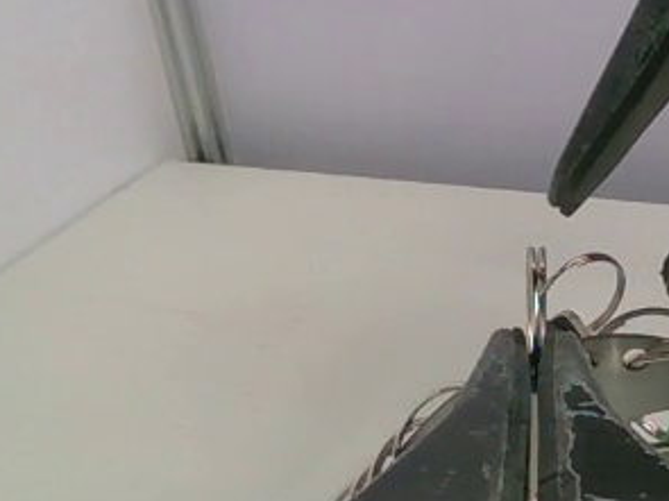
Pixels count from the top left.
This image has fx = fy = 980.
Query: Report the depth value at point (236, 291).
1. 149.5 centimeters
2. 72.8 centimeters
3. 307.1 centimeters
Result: 2
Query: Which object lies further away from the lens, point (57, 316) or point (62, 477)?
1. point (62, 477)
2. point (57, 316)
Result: 2
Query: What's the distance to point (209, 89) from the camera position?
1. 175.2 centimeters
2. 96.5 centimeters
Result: 2
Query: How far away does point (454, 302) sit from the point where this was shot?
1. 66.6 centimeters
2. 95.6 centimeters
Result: 1
